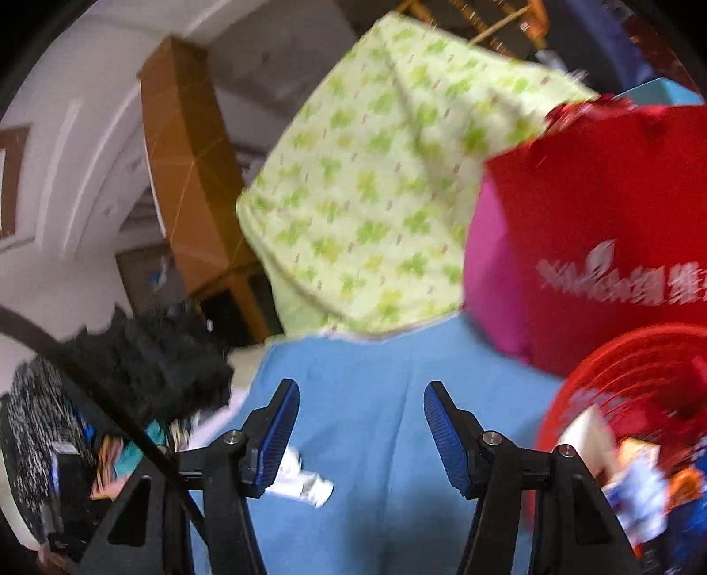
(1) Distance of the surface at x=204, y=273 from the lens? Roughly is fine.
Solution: 1149 millimetres.
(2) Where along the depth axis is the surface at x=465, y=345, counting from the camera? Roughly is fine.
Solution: 571 millimetres.
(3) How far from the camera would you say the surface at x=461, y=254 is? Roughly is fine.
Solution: 917 millimetres.
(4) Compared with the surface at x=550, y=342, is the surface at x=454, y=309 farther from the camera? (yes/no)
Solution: Yes.
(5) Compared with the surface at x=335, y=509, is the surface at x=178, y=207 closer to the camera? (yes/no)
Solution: No.
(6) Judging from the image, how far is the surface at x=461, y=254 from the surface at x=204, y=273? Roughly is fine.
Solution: 1134 millimetres.
